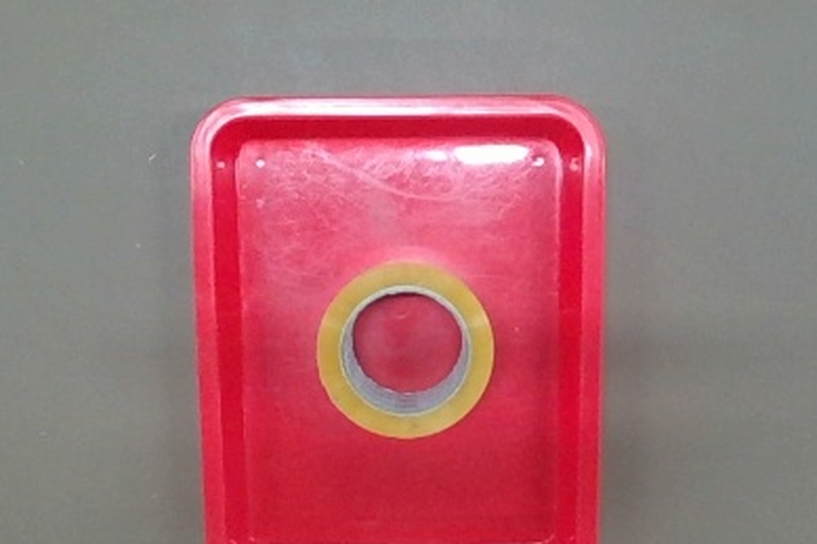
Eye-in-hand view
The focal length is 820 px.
I need the 3D location of the tape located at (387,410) in the camera's coordinate frame (x right, y down, z forward). What is it in cm? (-2.6, 7.2, 52.0)
